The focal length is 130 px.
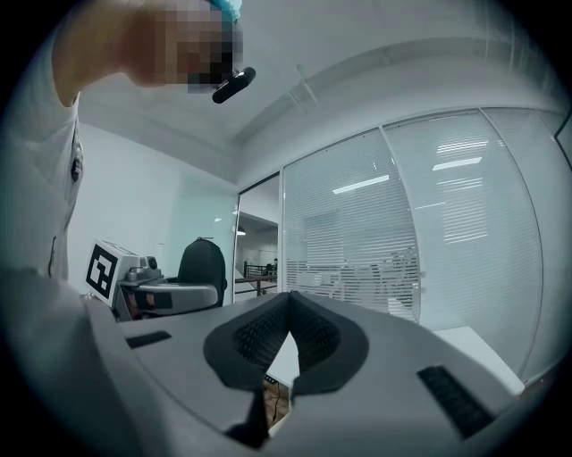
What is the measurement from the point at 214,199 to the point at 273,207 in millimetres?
1041

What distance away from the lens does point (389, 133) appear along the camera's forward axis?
0.816 meters

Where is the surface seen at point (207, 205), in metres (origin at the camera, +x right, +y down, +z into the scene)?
(-1.073, -0.272, 1.663)

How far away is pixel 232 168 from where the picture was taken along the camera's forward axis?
206.1cm

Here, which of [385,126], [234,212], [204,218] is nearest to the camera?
[385,126]

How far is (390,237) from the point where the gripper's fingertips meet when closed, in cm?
92.7

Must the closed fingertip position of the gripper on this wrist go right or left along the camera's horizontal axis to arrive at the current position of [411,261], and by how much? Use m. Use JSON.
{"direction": "right", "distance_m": 0.764}

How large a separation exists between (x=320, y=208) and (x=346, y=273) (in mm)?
550

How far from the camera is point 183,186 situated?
1.452 metres

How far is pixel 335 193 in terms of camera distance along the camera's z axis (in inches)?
40.91

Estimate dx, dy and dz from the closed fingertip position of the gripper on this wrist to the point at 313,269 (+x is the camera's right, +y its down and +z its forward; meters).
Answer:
(0.215, 0.294, 0.935)

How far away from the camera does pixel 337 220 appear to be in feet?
3.259

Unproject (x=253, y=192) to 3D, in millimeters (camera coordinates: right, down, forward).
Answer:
(-551, -546, 2126)

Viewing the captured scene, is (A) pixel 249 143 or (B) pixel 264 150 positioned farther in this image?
(A) pixel 249 143

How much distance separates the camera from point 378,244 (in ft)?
2.584

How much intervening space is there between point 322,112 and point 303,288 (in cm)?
185.4

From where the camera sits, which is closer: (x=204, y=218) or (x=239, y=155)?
(x=204, y=218)

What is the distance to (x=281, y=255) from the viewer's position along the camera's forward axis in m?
1.245

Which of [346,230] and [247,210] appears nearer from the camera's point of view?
[346,230]

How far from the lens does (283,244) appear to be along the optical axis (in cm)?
126.7

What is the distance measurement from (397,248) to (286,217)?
3.121 feet

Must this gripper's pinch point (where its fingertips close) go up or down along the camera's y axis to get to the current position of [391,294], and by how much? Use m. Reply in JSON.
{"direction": "down", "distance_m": 0.375}

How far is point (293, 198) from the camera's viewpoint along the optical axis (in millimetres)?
1296

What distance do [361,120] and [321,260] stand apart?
130.5 centimetres

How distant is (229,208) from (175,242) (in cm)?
85.6

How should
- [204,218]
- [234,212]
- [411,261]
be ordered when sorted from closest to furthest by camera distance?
1. [411,261]
2. [204,218]
3. [234,212]

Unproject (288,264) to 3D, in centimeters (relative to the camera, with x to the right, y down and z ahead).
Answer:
(0.9, 35.4, 119.8)
